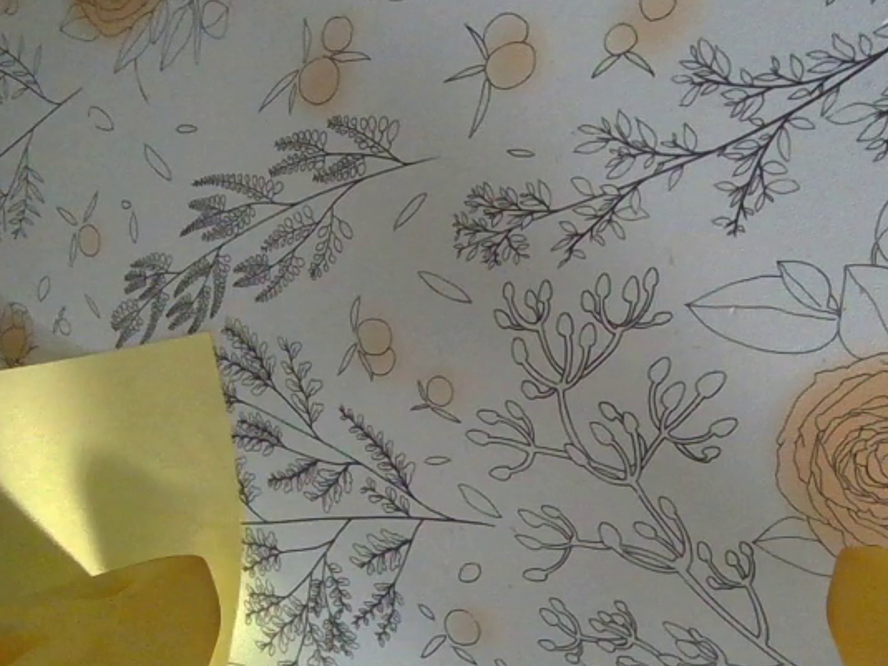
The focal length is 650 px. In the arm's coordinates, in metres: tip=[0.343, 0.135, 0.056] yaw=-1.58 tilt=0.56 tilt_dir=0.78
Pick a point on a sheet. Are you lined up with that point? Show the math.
Sheet: pixel (131, 422)
Going straight down, the gripper lands at: (606, 501)
Error right in the image: about -0.137 m
Error up in the image: about 0.009 m
Image right, in the arm's axes = (cos(yaw), sin(yaw)) = (cos(-1.58), sin(-1.58)) = (-0.009, -1.000)
Image up, in the arm's axes = (-sin(yaw), cos(yaw)) = (1.000, -0.009)
Move = error right * image right + error up * image up = -0.137 * (-0.009, -1.000) + 0.009 * (1.000, -0.009) = (0.010, 0.137) m
Target = tip + move = (0.343, 0.135) + (0.010, 0.137) = (0.353, 0.272) m
Distance to move = sqrt(0.010^2 + 0.137^2) = 0.137 m
Lined up (within 0.02 m)? 0.137 >= 0.02, so no
